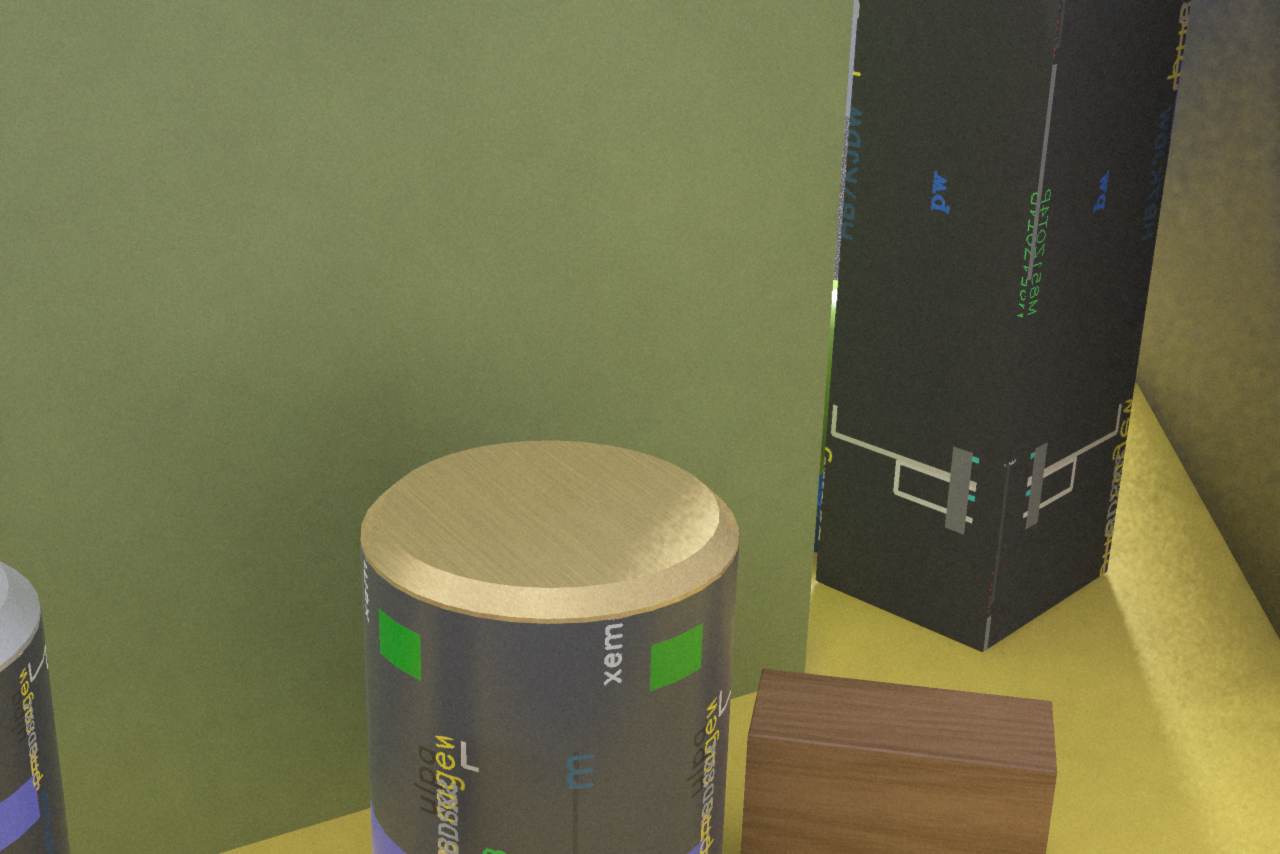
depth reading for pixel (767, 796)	395mm
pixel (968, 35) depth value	463mm
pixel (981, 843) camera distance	390mm
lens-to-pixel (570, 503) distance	348mm
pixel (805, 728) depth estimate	392mm
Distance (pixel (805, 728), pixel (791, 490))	96mm
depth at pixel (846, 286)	514mm
